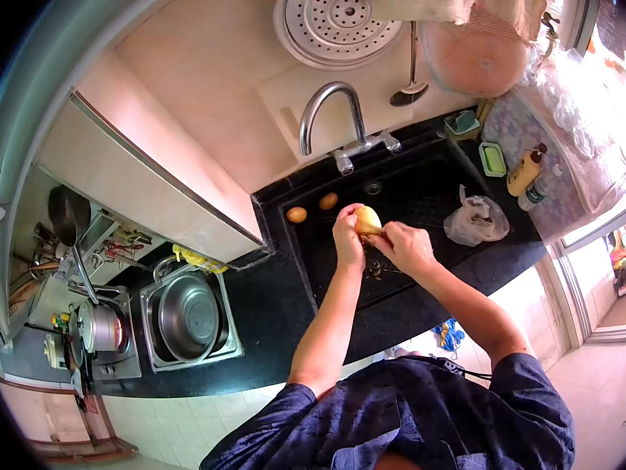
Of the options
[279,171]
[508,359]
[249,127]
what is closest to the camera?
[508,359]

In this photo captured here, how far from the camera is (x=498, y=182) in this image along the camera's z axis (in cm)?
62.9

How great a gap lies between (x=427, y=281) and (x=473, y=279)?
29.5cm

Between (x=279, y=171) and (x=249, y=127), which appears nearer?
(x=249, y=127)

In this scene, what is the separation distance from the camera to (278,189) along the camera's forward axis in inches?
30.65

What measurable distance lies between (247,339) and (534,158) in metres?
1.04

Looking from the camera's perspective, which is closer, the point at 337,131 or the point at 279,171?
the point at 337,131

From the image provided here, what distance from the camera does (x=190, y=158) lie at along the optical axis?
44.0 cm

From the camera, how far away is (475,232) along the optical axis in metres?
0.57

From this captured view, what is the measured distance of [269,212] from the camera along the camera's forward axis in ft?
2.66

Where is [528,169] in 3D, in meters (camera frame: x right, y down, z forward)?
(0.631, -0.197, 0.475)

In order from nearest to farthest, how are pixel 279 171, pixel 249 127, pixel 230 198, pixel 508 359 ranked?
pixel 508 359, pixel 249 127, pixel 230 198, pixel 279 171

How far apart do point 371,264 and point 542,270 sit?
125.9cm

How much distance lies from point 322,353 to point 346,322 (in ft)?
0.24

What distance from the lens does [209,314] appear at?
2.826 ft

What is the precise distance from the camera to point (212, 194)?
0.49 m

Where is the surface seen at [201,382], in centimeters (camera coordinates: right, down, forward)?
(-40.6, 51.7, 66.8)

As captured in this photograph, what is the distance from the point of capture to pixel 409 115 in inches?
23.07

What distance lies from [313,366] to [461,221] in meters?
0.57

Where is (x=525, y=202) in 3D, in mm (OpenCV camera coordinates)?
(665, -104, 530)

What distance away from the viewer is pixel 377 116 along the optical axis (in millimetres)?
561

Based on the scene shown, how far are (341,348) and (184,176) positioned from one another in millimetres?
431

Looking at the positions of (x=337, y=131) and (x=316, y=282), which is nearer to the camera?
(x=337, y=131)
